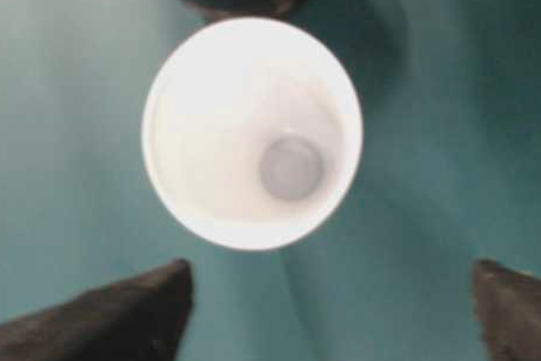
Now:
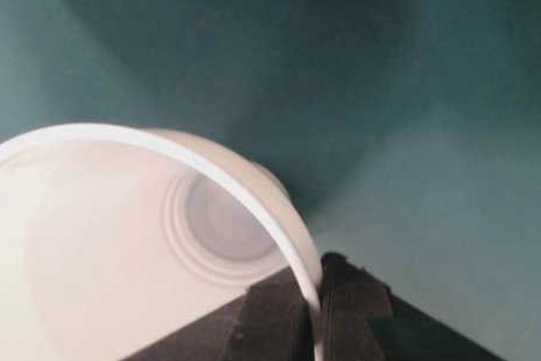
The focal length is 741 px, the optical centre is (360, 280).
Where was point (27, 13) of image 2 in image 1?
hidden
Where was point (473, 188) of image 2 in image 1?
[438, 169]
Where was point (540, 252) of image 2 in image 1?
[478, 212]
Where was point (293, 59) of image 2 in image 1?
hidden
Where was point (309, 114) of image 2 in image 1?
hidden
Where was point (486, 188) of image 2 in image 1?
[445, 170]
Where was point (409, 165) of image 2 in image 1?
[400, 153]
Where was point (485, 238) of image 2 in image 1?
[444, 201]
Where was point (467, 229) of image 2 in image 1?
[433, 195]
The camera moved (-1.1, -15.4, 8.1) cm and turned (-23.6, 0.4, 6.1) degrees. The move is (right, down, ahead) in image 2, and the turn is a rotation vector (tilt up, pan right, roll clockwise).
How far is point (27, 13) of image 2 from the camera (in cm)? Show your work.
Same point in image 1: hidden, so can't triangulate
Depth ≈ 19.0 cm
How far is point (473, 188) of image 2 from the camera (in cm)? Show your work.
Same point in image 1: (438, 169)
Lens distortion: small
With the camera's turn undone = (438, 169) rotated by (23.6, -0.4, -6.1) degrees = (413, -194)
Disparity in y = -194 - 188 = -382 px
Pixels from centre = -194 - 280 = -474 px
Depth = (focal length * move down - pixels from centre * move ahead) / disparity = (741 * (-15.4) - (-474) * 8.1) / (-382) = (-11411.4 - (-3839.4)) / (-382) = -7572 / (-382) = 19.8 cm
